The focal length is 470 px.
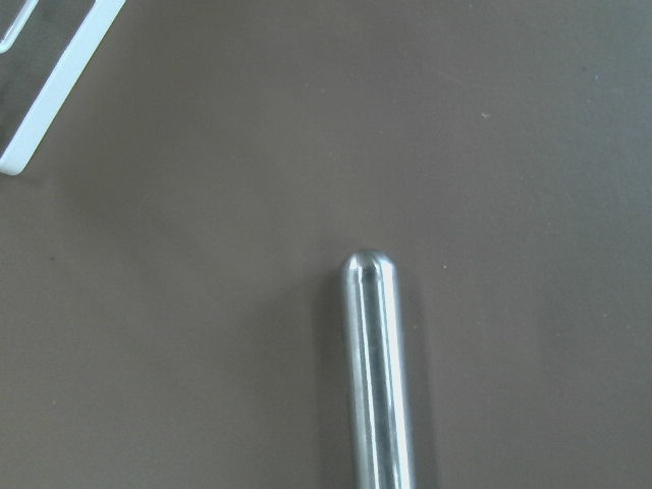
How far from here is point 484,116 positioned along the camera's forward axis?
0.672 ft

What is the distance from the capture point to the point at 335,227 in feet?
0.665

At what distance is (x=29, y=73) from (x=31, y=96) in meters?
0.010

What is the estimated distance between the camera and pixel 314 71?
0.207 m

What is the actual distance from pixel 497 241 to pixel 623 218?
5.5 cm

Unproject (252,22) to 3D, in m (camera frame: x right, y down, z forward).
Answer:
(-0.033, -0.099, 0.208)

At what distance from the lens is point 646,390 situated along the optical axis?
19.8 centimetres

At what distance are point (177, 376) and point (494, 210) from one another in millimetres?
152

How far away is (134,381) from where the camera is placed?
0.200 meters

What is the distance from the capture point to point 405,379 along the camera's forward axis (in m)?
0.199

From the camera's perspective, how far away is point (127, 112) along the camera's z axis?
0.206 meters

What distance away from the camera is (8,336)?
202 millimetres

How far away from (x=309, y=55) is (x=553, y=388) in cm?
17.6

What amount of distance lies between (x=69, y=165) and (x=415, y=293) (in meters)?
0.159

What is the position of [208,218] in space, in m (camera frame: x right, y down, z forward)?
(-0.051, -0.012, 0.203)

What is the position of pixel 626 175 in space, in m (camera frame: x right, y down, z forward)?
(0.129, -0.031, 0.203)

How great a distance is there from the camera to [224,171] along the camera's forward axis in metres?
0.205

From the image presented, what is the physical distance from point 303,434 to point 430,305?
0.076 m
